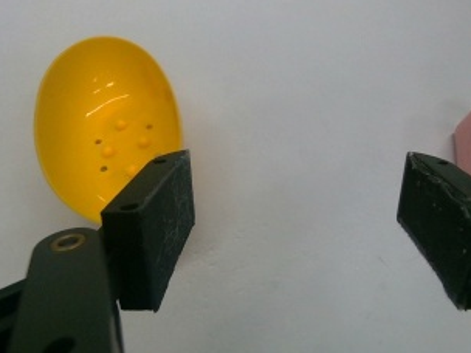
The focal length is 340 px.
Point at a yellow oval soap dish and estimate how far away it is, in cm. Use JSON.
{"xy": [106, 126], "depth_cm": 21.2}
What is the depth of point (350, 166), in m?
0.24
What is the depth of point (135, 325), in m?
0.18
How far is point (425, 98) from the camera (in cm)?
28.6
